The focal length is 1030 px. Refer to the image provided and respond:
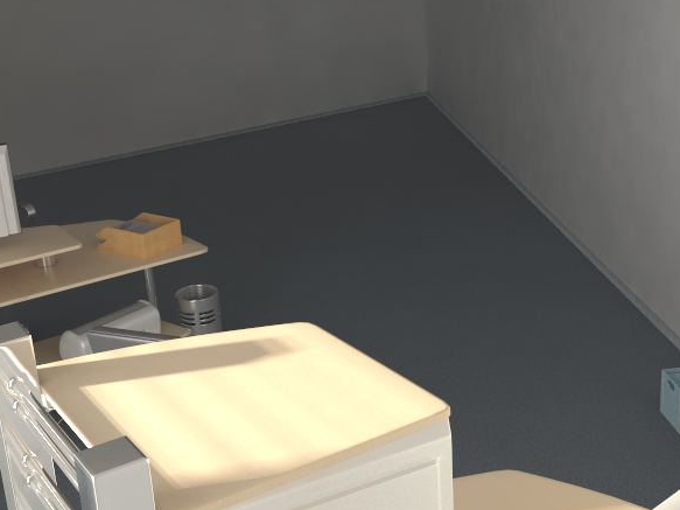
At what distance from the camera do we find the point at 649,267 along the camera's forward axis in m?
5.28

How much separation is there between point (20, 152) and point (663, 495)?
20.6ft

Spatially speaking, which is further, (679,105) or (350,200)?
(350,200)

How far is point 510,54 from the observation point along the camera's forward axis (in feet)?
24.4

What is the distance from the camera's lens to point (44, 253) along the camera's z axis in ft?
13.3

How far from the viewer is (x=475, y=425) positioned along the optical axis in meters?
4.38

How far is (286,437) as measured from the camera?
148cm

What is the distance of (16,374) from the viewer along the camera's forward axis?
1.64 metres

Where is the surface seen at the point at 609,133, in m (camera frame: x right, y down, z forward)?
(1.45, -0.66, 5.64)

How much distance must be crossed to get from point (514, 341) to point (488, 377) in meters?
0.41

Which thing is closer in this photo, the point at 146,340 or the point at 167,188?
the point at 146,340

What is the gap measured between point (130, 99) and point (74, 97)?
1.67 feet

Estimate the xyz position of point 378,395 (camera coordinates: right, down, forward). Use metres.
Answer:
(0.06, 0.21, 1.58)

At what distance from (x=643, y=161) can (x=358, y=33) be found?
531 centimetres

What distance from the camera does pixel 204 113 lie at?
9.36 metres

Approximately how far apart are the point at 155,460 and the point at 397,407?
14.2 inches

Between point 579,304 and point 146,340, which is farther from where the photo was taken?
point 579,304

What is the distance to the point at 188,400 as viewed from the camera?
1.59 metres

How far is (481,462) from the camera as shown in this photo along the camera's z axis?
4110 mm

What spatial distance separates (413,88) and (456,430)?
6.72 metres

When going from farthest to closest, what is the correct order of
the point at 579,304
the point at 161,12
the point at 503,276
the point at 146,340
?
1. the point at 161,12
2. the point at 503,276
3. the point at 579,304
4. the point at 146,340

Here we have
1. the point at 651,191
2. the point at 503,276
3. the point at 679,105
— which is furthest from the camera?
the point at 503,276

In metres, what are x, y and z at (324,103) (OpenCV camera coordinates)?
(-0.15, -1.48, 10.06)
